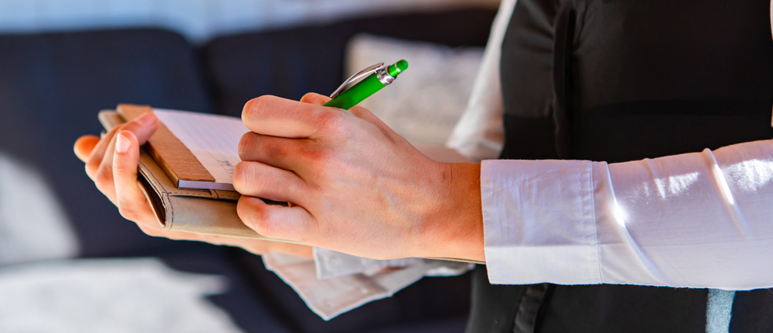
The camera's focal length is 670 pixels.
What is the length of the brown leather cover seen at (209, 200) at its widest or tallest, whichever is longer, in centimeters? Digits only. 21.3
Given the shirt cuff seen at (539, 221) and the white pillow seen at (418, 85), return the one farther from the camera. white pillow
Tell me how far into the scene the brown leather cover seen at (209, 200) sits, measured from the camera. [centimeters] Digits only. 41.4
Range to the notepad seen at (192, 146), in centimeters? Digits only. 49.2
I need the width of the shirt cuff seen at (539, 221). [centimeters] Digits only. 7.1
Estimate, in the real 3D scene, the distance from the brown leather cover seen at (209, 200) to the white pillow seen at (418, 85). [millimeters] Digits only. 840
